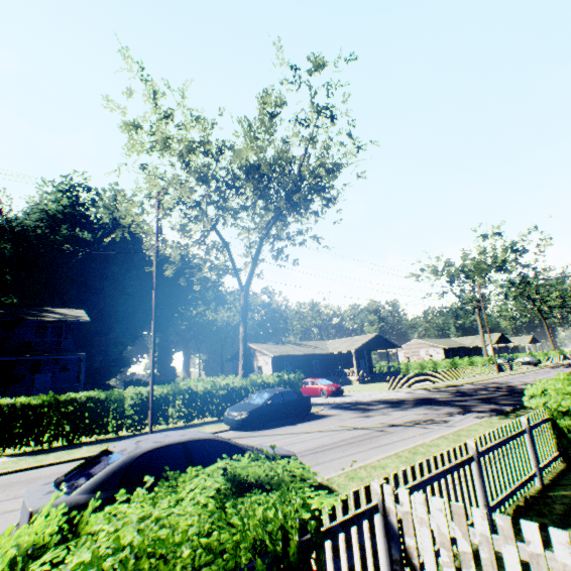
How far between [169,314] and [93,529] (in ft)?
201

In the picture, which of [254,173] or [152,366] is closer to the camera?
[152,366]

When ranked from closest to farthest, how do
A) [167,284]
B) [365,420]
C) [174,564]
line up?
[174,564], [365,420], [167,284]

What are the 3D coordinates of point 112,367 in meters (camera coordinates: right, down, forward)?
(-25.02, 11.88, 47.05)

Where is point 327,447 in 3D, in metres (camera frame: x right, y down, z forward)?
(1.42, 5.47, 10.94)

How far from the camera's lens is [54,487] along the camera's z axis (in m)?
4.90

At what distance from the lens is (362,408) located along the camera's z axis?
1969cm

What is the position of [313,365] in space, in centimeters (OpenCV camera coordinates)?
(389, 1117, 4507)

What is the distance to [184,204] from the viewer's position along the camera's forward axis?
23.8m

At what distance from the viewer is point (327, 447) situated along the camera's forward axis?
10937 millimetres

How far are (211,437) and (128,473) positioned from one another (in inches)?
56.8

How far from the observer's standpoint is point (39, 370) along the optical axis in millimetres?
29711

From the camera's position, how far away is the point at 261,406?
15.8 m

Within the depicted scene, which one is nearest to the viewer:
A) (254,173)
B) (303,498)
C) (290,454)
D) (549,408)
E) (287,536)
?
(303,498)

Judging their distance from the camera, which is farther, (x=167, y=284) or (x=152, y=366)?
(x=167, y=284)

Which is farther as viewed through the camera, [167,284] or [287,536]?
[167,284]

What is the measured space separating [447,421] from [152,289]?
52731 millimetres

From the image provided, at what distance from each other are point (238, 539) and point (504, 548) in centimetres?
234

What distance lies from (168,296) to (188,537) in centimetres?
5708

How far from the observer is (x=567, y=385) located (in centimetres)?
809

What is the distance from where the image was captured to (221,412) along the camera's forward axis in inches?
756

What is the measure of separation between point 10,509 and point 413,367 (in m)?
54.5

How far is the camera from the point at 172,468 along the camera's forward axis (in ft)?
17.5
